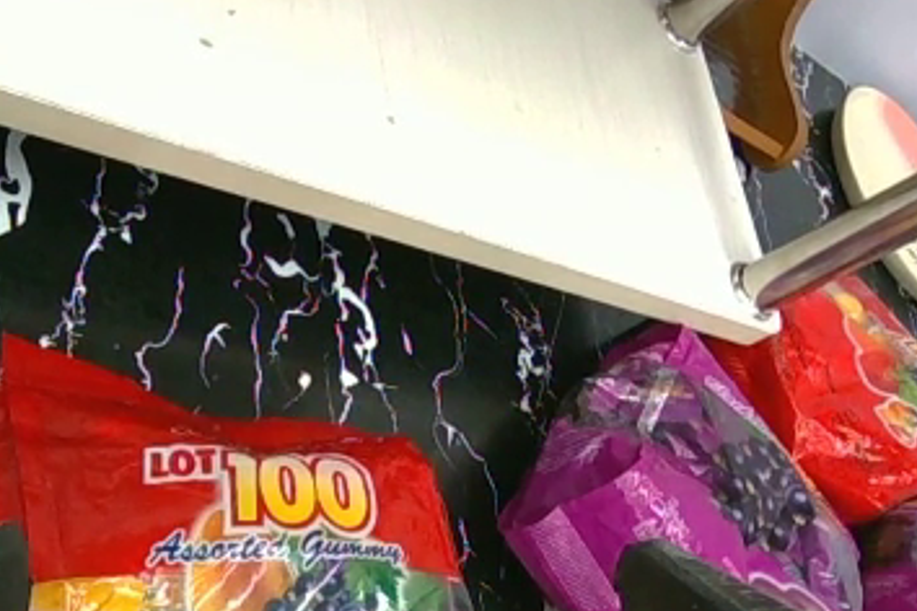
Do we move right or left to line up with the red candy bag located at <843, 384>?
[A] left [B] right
[B]
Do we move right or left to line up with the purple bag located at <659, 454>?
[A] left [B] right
[B]
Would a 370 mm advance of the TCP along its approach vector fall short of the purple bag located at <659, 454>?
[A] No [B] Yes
[A]
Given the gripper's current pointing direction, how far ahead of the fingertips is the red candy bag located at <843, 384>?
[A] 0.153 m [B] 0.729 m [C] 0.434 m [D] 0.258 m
[D]
